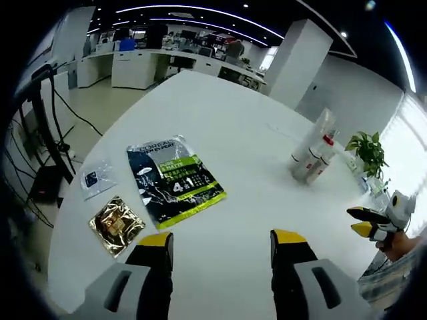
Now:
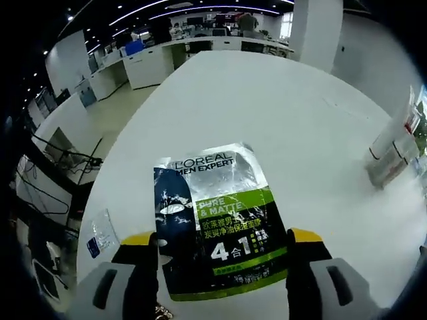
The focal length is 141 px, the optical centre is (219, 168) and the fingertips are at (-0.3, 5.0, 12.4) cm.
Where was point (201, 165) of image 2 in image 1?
[156, 147]
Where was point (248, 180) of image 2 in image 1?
[184, 152]
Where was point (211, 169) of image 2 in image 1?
[162, 149]
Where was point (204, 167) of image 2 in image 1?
[157, 148]
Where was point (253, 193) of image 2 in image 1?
[189, 158]
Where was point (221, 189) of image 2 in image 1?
[170, 157]
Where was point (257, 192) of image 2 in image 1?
[190, 158]
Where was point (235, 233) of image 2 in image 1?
[183, 177]
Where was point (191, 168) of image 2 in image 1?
[150, 149]
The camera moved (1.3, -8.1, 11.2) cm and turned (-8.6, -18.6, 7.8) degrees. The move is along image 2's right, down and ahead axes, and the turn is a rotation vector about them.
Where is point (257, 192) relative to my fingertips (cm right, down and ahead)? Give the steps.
Match in image 1: (190, 158)
Lens distortion: small
Without the rotation = (190, 158) rotated by (8.6, 18.6, -7.8) degrees = (234, 137)
Shift in y = 137 - 192 = -55 px
Pixels from centre = 137 - 168 = -31 px
Depth = (focal length × move down - pixels from centre × move ahead) / shift = (141 × (-8.1) - (-31) × 11.2) / (-55) = (-1142.1 - (-347.2)) / (-55) = -794.9 / (-55) = 14.5 cm
Right of the camera = (x - centre x) × depth / focal length = (257 - 219) × 14.5 / 141 = 3.9 cm
Down from the camera = (y - centre y) × depth / focal length = (192 - 168) × 14.5 / 141 = 2.5 cm
Offset = (right, down, depth) - fingertips = (3.9, 2.5, 14.5) - (-0.3, 5.0, 12.4) = (4.2, -2.5, 2.1) cm
Would closing now pinch that exact spot? no
